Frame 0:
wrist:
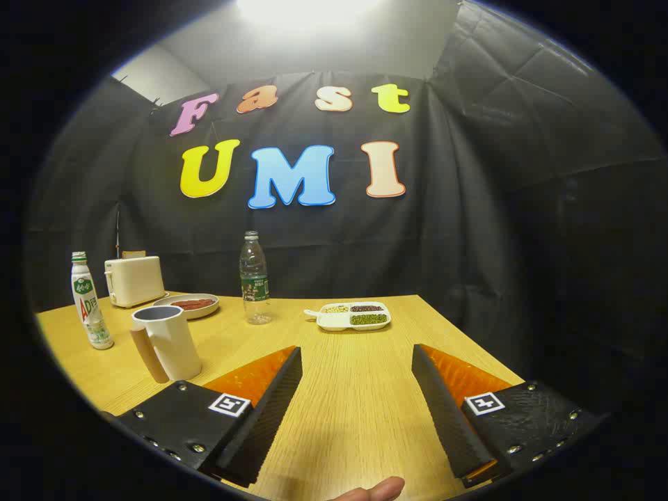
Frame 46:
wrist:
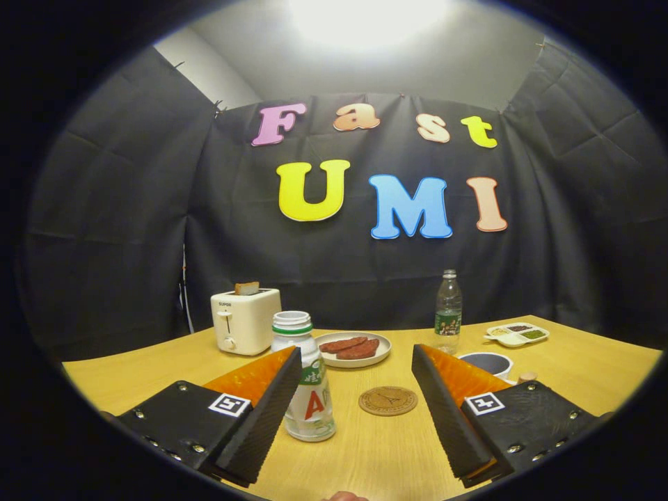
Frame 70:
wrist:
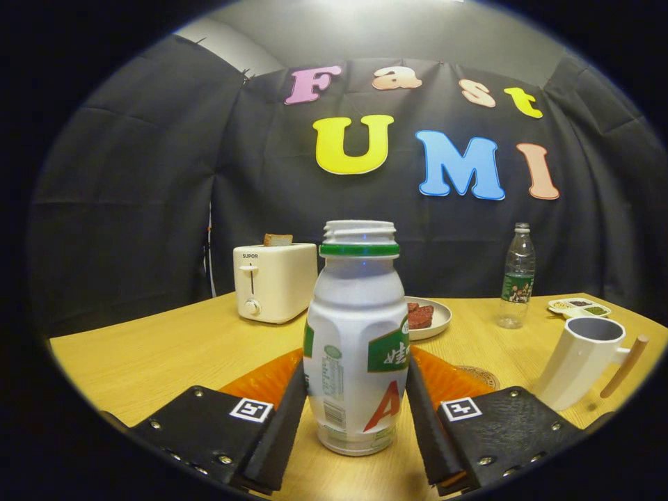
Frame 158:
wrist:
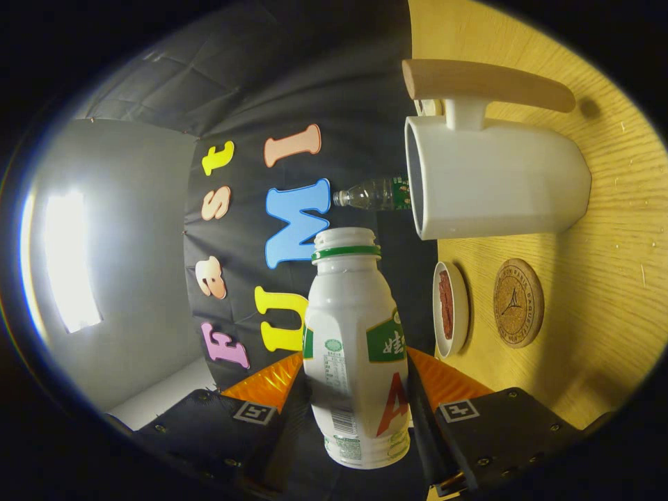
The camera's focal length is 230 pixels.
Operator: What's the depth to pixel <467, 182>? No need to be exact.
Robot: Roughly 3 inches.
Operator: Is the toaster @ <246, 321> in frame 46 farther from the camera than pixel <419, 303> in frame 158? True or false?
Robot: False.
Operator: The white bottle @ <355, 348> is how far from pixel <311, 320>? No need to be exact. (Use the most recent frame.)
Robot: Roughly 1 inch.
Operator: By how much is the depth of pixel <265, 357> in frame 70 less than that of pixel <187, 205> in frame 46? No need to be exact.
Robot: 25 inches.
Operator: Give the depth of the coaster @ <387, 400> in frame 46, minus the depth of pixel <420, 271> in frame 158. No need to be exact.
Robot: -17 inches.
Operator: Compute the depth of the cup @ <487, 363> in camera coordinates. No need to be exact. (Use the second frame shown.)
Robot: Roughly 8 inches.
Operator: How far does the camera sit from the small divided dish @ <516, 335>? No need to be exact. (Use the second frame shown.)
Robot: Roughly 16 inches.
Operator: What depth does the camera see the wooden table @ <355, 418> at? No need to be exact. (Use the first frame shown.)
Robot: Roughly 6 inches.
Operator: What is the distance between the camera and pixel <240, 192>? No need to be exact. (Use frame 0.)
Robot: Roughly 34 inches.
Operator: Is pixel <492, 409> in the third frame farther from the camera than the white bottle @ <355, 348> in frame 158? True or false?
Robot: False.
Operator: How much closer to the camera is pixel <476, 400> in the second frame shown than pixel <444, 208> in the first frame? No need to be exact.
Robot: 29 inches.
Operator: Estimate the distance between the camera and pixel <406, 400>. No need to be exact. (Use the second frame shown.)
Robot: Roughly 10 inches.
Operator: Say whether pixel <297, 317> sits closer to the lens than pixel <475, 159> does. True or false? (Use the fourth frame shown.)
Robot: False.
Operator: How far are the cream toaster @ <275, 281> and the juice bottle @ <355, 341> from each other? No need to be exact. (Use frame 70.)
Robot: Roughly 12 inches.
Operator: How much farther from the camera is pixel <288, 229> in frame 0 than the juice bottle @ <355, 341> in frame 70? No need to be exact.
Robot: 30 inches.
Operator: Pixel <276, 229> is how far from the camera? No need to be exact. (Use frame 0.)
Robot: Roughly 34 inches.
